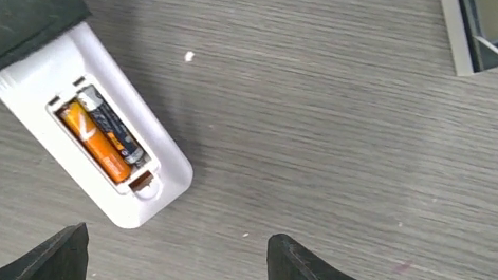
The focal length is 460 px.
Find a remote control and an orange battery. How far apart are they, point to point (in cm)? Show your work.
Remote control: at (88, 68), depth ≈ 19.5 cm
Orange battery: at (88, 142), depth ≈ 20.6 cm
Offset in the image plane ≈ 3.1 cm
Depth offset = 20.6 − 19.5 = 1.1 cm
Distance = √(offset in the image plane² + depth offset²) = √(3.1² + 1.1²) = 3.3 cm
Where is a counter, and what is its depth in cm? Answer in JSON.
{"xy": [326, 126], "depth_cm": 22.3}
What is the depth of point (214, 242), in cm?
24.8
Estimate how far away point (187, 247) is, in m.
0.25
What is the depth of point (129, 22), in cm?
23.6
